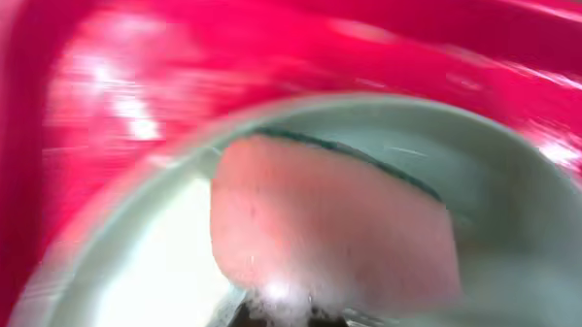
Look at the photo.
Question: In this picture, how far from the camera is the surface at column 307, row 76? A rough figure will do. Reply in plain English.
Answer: 97 mm or so.

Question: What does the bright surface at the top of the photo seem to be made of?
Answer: It looks like glossy plastic, though the blur makes it hard to be sure.

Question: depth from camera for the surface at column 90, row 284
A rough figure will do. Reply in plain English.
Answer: I'd estimate 94 mm.

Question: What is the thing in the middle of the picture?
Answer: A salmon-pink, blocky object

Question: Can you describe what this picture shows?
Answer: A blurry close-up shows a salmon-pink, blocky object in a rounded grey-green dish, with a shiny bright red surface around it.

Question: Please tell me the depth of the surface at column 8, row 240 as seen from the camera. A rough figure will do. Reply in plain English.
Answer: Around 89 mm.

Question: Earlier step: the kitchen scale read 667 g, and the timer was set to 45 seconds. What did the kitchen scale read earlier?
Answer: The kitchen scale read 667 g.

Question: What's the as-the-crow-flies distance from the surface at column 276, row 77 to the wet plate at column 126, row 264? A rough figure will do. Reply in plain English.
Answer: The distance is about 72 mm.

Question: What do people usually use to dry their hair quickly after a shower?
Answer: A hair dryer

